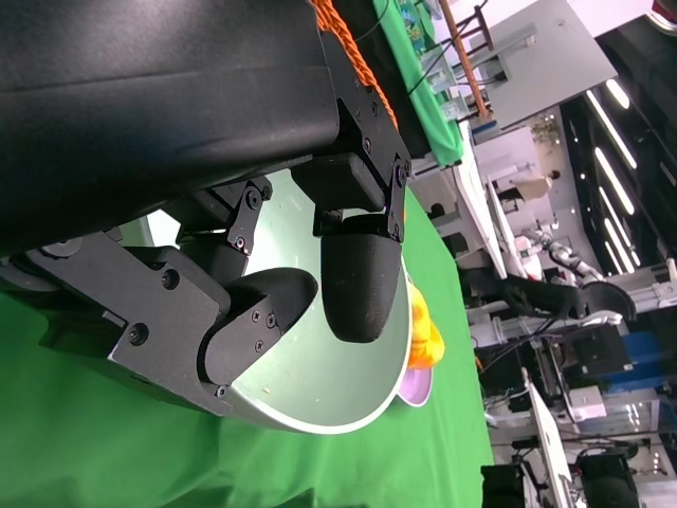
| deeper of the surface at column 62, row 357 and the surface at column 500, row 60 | surface at column 500, row 60 |
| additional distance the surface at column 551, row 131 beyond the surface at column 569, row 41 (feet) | 11 |
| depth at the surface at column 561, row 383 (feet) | 11 |
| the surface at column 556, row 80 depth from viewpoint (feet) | 4 |
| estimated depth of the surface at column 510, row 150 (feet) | 14 |
